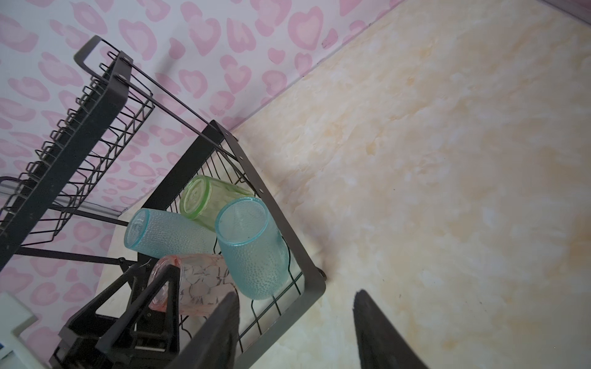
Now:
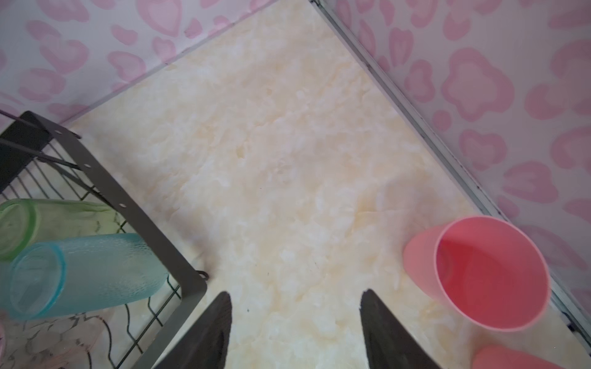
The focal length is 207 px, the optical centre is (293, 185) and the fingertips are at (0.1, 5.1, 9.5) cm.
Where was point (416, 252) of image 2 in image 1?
out of view
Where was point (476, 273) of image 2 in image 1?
out of view
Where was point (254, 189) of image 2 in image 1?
[385, 190]
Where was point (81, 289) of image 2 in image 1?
[242, 254]
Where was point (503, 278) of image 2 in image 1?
out of view
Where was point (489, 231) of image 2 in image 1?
out of view
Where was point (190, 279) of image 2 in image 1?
[312, 273]
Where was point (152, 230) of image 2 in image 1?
[281, 217]
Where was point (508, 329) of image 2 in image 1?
out of view
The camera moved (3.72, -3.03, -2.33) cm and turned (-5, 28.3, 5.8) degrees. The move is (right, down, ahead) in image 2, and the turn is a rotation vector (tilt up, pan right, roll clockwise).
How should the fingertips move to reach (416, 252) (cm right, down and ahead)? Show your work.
Match in image 1: out of view, so can't triangulate
Depth: about 21.1 cm
Right of the camera: about 12.6 cm
Down from the camera: about 6.4 cm
Offset = (right, down, depth) - fingertips = (12.6, 6.4, 21.1) - (0.1, 5.1, 9.5) = (12.5, 1.3, 11.6) cm
If I closed now, would that point be between the fingertips? no
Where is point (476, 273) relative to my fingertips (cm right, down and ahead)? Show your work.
Match in image 1: out of view, so can't triangulate
Depth: about 21.8 cm
Right of the camera: about 19.3 cm
Down from the camera: about 8.7 cm
Offset = (right, down, depth) - fingertips = (19.3, 8.7, 21.8) - (0.1, 5.1, 9.5) = (19.2, 3.6, 12.3) cm
If I closed now, would that point be between the fingertips? no
